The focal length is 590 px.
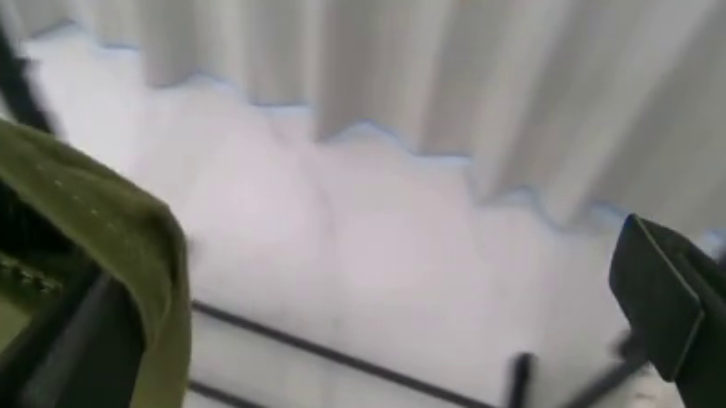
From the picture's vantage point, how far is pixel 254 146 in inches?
51.76

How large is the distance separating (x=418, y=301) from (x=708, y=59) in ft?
2.080

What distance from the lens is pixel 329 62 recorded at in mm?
1203

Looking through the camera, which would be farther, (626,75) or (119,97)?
(119,97)

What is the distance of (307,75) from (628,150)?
0.661 m

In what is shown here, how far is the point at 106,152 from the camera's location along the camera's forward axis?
4.124 ft

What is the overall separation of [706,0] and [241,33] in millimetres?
838

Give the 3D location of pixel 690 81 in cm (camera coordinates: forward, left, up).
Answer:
(100.4, -54.6, 20.4)

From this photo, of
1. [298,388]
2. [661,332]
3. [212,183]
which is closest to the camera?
[661,332]

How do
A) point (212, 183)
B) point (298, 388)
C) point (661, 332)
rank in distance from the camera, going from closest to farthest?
point (661, 332), point (298, 388), point (212, 183)

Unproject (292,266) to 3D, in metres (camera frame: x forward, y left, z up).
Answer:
(1.144, 0.138, -0.123)

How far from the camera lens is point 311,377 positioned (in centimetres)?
101.8

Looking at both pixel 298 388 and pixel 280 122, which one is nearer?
pixel 298 388

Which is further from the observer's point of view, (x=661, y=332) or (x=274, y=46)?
(x=274, y=46)

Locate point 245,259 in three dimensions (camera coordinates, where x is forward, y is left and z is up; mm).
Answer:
(1144, 231, -109)

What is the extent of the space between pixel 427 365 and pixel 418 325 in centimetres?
8.0

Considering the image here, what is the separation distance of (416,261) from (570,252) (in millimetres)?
328

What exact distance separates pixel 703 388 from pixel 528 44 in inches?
38.83

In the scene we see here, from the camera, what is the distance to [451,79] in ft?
3.768

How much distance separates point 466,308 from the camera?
112.7cm

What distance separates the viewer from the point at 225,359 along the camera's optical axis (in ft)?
3.351

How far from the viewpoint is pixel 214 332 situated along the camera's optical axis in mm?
1049

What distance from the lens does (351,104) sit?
51.46 inches
